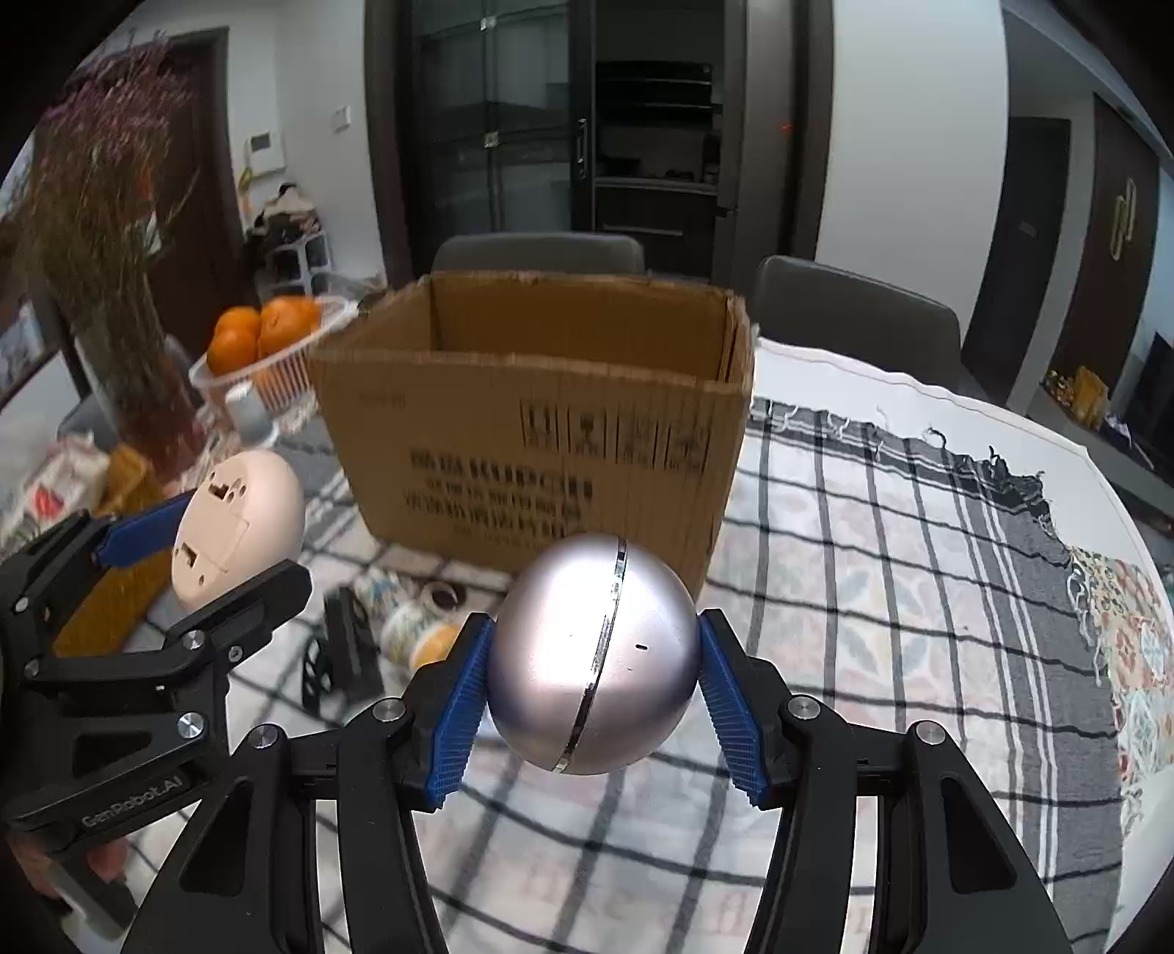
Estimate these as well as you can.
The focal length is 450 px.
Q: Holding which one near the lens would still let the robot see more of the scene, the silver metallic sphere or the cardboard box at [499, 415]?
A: The silver metallic sphere
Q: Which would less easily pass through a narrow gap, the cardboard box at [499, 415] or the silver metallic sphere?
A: The cardboard box
